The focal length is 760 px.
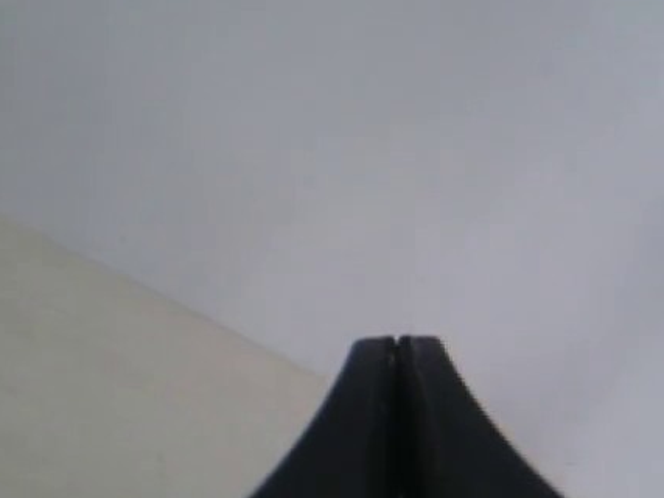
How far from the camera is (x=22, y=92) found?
61.3 cm

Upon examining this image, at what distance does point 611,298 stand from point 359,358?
666mm

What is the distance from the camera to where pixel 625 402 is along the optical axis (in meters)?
0.772

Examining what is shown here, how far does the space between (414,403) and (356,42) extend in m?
0.542

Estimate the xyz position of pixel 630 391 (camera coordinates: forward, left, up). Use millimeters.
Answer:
(766, -300, -143)

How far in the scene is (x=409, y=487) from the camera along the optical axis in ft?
0.322

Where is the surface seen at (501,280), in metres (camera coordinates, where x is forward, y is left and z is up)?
(0.703, -0.157, -0.030)

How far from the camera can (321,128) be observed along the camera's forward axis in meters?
0.634

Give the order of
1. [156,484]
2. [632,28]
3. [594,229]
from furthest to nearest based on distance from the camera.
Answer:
[594,229] → [632,28] → [156,484]

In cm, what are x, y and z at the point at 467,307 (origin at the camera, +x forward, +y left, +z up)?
(71.2, -12.6, -5.4)

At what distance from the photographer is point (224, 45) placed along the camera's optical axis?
0.604m

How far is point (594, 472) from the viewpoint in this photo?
804mm

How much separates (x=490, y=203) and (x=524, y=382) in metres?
0.192

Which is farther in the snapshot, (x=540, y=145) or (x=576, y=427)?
(x=576, y=427)

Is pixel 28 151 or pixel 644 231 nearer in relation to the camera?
pixel 28 151

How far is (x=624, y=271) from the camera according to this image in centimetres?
70.8

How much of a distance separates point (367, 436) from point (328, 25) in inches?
21.54

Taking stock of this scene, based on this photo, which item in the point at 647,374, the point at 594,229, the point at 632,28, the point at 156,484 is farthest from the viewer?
the point at 647,374

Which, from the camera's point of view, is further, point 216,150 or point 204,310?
point 204,310

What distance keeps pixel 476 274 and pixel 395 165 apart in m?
0.132

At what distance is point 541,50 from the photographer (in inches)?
24.02

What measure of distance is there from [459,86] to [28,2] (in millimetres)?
339

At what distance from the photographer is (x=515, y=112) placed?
0.635 meters
